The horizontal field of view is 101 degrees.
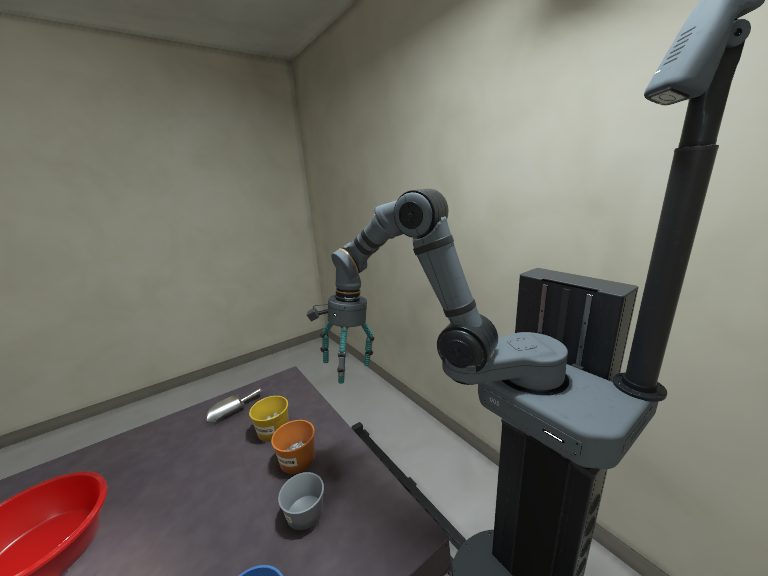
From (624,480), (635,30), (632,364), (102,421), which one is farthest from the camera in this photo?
(102,421)

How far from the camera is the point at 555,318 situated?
763 millimetres

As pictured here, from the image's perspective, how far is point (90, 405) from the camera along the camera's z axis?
240.3cm

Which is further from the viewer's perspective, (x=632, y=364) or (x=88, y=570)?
(x=88, y=570)

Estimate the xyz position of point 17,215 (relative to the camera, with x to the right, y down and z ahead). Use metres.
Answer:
(-2.294, -0.454, 1.968)

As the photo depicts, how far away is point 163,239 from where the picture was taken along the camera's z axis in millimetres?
2438

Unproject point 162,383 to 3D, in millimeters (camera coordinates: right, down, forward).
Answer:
(-1865, 804, 2648)

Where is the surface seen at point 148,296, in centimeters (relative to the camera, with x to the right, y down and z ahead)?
(-184.5, 6.7, 246.3)

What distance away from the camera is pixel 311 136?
8.883ft

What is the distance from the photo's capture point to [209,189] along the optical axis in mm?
2543

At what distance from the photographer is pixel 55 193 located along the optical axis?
6.704ft

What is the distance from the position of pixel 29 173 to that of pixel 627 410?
123.75 inches

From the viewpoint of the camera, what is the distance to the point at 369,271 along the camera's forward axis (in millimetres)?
2459

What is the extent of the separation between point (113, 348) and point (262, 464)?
2.194m

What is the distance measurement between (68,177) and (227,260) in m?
1.092

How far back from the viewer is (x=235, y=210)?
2.689m

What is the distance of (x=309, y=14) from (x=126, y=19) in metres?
1.101

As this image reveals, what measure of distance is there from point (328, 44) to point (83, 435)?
10.660 feet

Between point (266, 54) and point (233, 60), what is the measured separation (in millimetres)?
264

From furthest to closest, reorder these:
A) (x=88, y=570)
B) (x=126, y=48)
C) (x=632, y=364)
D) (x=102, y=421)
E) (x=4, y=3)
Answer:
1. (x=102, y=421)
2. (x=126, y=48)
3. (x=4, y=3)
4. (x=88, y=570)
5. (x=632, y=364)

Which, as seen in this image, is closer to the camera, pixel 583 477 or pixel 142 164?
pixel 583 477

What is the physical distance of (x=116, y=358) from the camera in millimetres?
2432

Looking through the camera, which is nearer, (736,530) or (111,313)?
(736,530)
